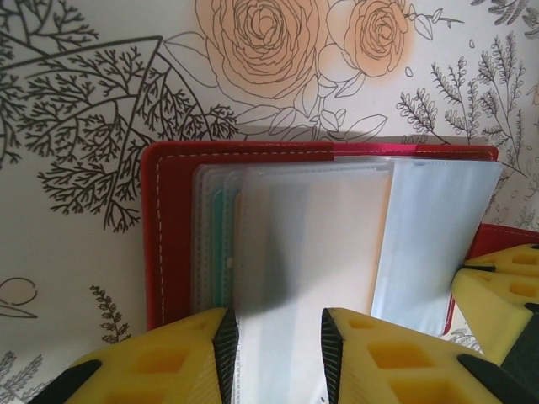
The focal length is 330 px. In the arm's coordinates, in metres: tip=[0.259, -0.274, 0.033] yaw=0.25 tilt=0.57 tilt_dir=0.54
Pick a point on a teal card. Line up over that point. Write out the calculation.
Teal card: at (217, 244)
Going straight down, the gripper lands at: (265, 309)
Error right in the image ≈ -0.012 m
Error up in the image ≈ 0.024 m
Image right, in the arm's axes = (cos(yaw), sin(yaw)) = (cos(0.25), sin(0.25)) = (0.969, 0.247)
Image up, in the arm's axes = (-sin(yaw), cos(yaw)) = (-0.247, 0.969)
Move = error right × image right + error up × image up = -0.012 × (0.969, 0.247) + 0.024 × (-0.247, 0.969) = (-0.018, 0.020) m
Target = tip + move = (0.259, -0.274) + (-0.018, 0.020) = (0.241, -0.254) m
Distance to move = √((-0.018)² + 0.020²) = 0.027 m
Lined up before moving (within 0.02 m)? 0.027 ≥ 0.02, so no
